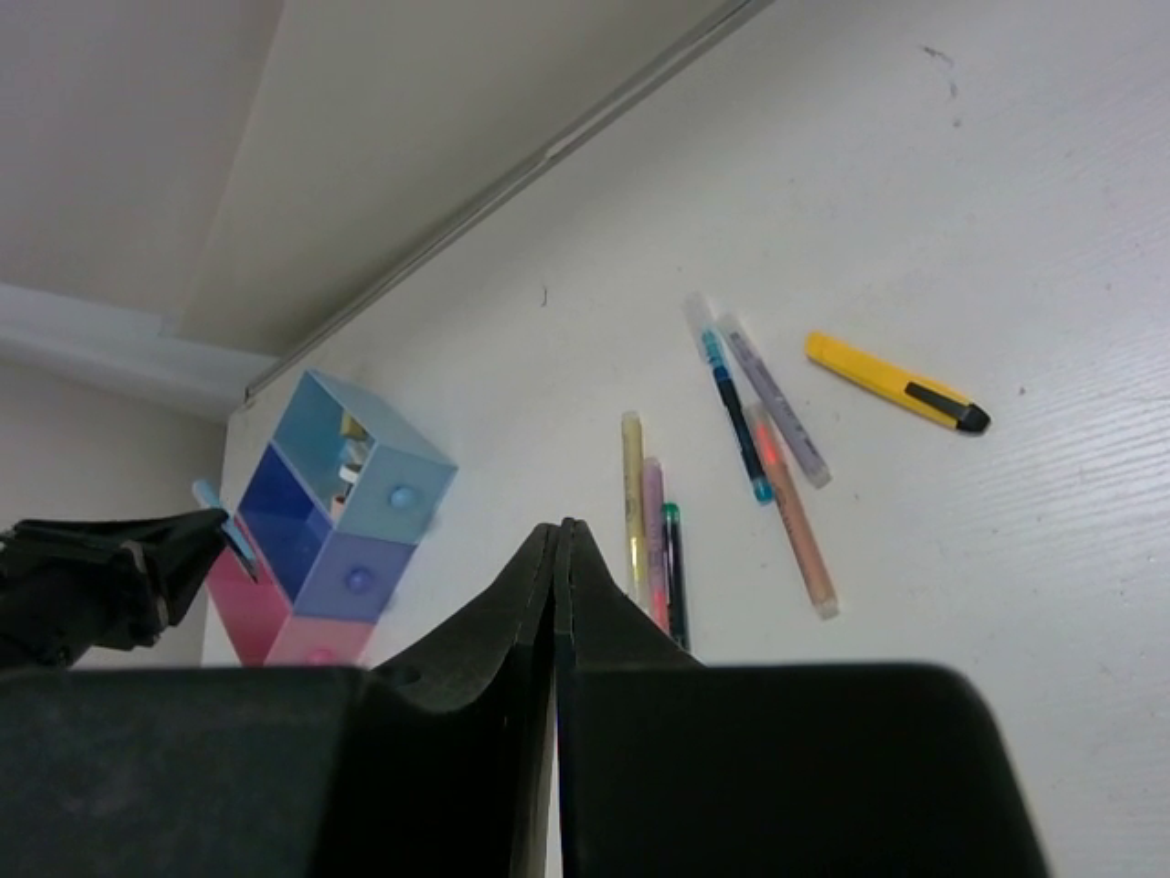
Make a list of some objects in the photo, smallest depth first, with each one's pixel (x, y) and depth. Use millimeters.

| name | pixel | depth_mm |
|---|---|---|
| yellow marker pen | [935, 401] | 338 |
| orange marker pen | [821, 591] | 350 |
| green black pen | [677, 610] | 400 |
| pink marker pen | [653, 476] | 436 |
| blue pen | [699, 315] | 451 |
| yellow marker pen | [631, 425] | 459 |
| colorful plastic storage box | [335, 509] | 533 |

